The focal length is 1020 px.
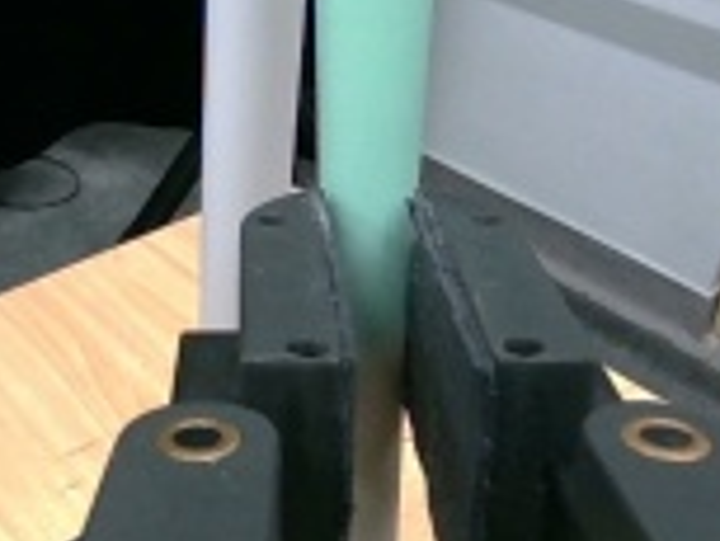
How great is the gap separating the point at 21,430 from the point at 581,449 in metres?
0.505

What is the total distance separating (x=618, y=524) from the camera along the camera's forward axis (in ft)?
0.219

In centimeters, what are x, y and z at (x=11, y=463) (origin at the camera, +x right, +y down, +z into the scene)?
(-17.8, 9.9, 51.5)

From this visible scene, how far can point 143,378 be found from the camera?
1.896 feet

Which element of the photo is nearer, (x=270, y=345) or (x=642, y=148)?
(x=270, y=345)

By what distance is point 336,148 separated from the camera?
9.7 cm

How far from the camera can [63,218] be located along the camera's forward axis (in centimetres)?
177.0

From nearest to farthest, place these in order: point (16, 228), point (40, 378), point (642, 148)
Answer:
point (40, 378) → point (642, 148) → point (16, 228)

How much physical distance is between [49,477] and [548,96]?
133.8 cm

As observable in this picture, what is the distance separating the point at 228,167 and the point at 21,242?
160.3cm

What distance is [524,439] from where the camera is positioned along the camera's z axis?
0.259ft

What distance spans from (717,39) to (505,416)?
1509 mm

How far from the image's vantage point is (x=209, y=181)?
0.204m

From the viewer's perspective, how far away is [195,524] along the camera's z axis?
6.2cm

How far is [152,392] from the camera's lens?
569 millimetres

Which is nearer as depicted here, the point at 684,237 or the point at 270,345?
the point at 270,345

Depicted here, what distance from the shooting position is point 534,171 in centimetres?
177.9

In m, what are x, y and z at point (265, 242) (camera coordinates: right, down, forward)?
(-0.009, -0.003, 0.094)

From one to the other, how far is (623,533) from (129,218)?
178.0 centimetres

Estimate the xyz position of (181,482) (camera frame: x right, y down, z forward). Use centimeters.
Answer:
(-1.1, 1.3, 6.5)

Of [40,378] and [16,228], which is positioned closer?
[40,378]

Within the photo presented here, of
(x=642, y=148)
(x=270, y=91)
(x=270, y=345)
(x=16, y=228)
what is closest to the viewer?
(x=270, y=345)

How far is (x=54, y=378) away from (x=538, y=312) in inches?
20.66
